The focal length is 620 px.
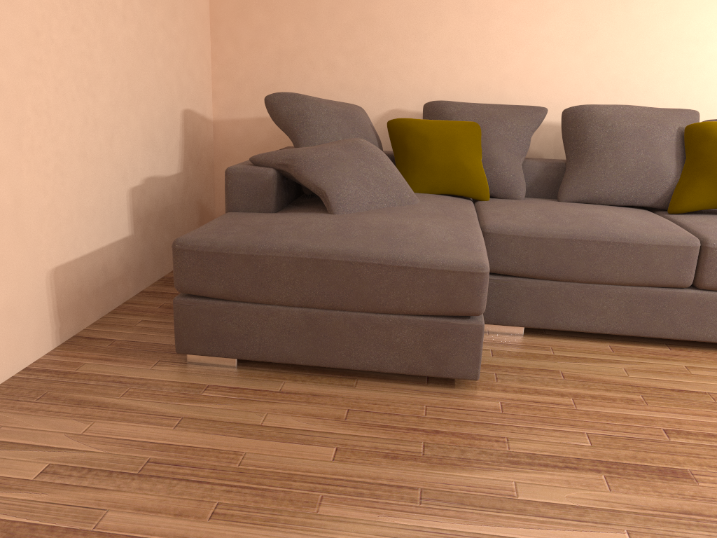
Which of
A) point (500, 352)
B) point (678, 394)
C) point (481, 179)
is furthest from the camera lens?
point (481, 179)

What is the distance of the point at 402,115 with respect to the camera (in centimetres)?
425

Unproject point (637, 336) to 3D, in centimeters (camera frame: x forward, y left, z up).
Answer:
(312, -140, -34)

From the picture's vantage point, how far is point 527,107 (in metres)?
3.82

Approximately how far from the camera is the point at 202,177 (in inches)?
170

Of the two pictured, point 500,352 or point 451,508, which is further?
point 500,352

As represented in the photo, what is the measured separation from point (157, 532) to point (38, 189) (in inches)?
62.1

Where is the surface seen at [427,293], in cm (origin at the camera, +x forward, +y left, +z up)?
(239, -26, -10)

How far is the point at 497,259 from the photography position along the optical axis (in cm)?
296

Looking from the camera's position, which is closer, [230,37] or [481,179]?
[481,179]

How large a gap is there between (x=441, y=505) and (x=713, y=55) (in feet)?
11.6

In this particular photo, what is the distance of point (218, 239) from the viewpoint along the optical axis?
2494 millimetres

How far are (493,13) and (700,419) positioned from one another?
2.80 m

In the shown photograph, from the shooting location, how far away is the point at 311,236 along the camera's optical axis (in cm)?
251

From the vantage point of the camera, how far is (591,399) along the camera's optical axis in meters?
2.46

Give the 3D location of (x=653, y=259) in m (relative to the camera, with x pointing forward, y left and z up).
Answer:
(2.86, -1.36, 0.04)

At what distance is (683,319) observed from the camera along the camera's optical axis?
9.61 feet

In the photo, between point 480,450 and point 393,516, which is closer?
point 393,516

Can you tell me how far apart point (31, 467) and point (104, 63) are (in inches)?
76.3

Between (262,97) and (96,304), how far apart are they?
6.49 feet

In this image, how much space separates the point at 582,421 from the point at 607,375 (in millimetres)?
471

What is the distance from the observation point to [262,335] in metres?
2.53

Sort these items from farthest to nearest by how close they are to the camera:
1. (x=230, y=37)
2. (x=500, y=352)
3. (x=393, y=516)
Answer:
1. (x=230, y=37)
2. (x=500, y=352)
3. (x=393, y=516)
